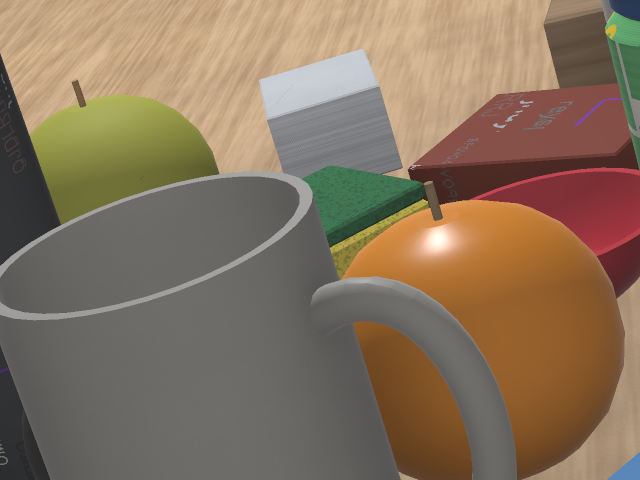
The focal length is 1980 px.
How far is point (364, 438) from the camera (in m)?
0.448
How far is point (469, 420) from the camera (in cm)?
42.6
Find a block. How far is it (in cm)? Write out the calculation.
Pixel: (330, 117)
Edge pixels: (274, 140), (385, 107)
Span in pixels = √((385 - 274)² + (140 - 107)²) = 116 px
True span ≈ 4.6 cm
Distance from the camera = focal length · true span / span in pixels = 1980 · 4.6 / 116 = 78.5 cm
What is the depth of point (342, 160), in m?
0.796
